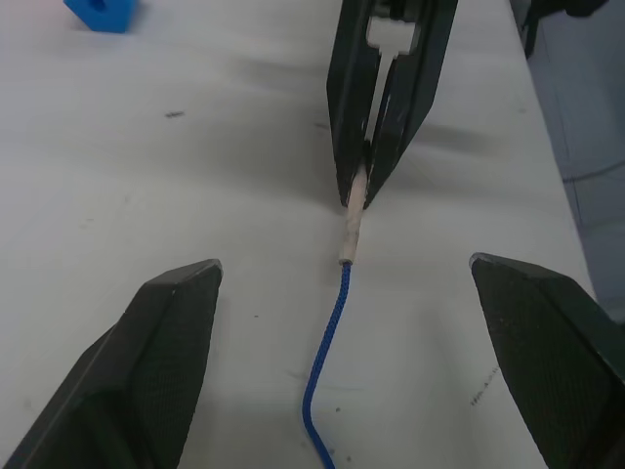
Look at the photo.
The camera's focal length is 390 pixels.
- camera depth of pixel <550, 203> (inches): 6
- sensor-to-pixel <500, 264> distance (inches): 3
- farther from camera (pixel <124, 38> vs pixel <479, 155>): pixel <124, 38>
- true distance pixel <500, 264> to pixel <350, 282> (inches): 2
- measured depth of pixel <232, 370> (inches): 4
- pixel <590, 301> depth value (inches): 3
